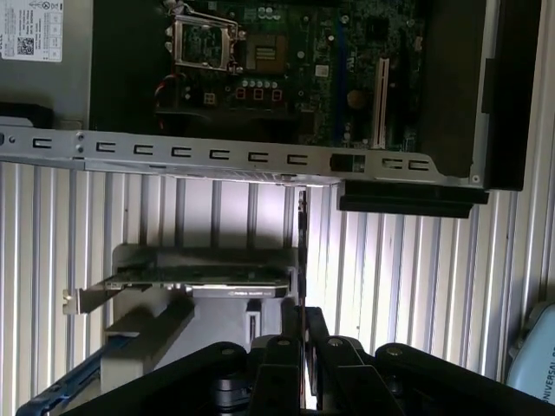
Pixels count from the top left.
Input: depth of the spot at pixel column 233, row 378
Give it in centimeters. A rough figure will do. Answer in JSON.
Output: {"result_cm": 10}
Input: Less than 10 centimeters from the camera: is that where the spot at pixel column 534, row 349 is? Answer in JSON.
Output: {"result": false}
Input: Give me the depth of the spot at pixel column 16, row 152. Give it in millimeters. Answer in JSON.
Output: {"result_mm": 197}
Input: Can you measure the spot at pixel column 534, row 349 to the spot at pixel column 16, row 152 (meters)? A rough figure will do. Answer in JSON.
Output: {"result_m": 0.46}
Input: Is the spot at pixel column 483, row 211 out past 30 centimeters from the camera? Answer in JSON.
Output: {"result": true}
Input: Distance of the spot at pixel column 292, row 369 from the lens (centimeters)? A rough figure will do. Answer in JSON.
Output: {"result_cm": 9}
